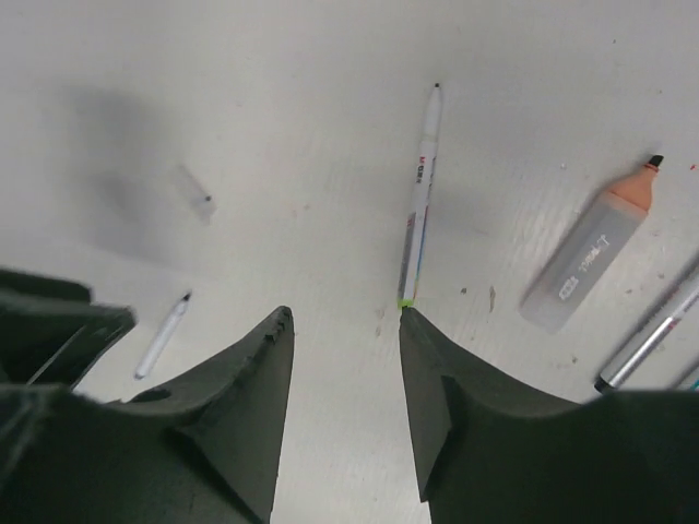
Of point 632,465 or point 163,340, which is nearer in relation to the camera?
point 632,465

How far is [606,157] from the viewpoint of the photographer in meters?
0.22

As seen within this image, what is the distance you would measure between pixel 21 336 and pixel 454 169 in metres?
0.24

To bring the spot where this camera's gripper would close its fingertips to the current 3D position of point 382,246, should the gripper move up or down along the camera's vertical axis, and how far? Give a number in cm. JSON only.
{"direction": "up", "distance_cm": 2.9}

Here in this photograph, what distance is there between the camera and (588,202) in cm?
22.5

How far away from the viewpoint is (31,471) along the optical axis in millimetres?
32

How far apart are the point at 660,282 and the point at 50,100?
1.401ft

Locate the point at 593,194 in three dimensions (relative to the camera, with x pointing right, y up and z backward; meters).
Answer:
(0.128, 0.037, -0.223)

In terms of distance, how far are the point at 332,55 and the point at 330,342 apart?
18.0 centimetres

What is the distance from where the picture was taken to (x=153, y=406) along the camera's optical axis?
0.06 m

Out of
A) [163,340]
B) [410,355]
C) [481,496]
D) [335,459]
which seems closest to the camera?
[481,496]

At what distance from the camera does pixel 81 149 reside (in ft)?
1.05

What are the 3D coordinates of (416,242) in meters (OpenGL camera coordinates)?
(0.039, 0.013, -0.256)

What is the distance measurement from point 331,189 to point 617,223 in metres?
0.16

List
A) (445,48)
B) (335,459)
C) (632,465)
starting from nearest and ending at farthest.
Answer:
(632,465), (445,48), (335,459)

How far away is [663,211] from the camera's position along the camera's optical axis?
21.5 cm

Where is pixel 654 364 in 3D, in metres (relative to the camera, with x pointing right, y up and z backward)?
(0.165, -0.054, -0.228)

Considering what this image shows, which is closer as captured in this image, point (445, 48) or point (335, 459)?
point (445, 48)

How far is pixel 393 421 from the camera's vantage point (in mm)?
281

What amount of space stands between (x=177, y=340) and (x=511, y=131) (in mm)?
273

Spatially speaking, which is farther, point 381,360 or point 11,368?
point 381,360

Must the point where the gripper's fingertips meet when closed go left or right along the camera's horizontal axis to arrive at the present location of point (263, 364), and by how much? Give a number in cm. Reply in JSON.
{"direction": "left", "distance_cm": 1.8}

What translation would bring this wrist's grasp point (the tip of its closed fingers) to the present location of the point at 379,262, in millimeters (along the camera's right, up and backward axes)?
(19, 19, -116)

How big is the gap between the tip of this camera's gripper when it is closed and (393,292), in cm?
12.0

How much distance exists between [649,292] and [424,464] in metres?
0.19

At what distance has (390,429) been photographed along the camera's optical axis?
0.28m

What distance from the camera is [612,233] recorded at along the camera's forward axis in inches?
8.35
